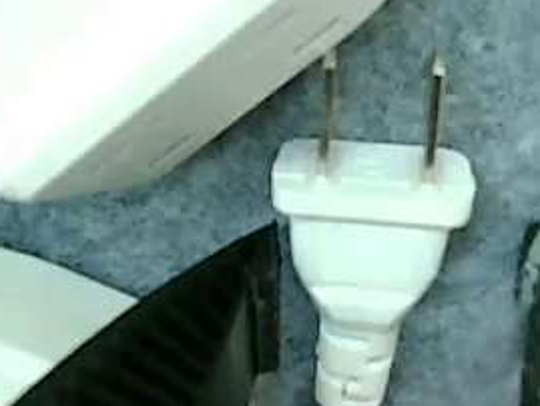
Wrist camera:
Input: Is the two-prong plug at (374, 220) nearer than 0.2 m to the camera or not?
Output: Yep.
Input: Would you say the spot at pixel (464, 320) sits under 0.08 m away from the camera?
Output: Nope.
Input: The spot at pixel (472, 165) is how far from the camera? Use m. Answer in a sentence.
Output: Relative to the camera, the spot at pixel (472, 165) sits at a depth of 0.13 m.
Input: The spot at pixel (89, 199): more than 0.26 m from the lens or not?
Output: Nope.
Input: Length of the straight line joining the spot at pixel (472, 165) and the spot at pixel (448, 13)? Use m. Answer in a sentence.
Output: Going straight from the spot at pixel (472, 165) to the spot at pixel (448, 13) covers 0.02 m.
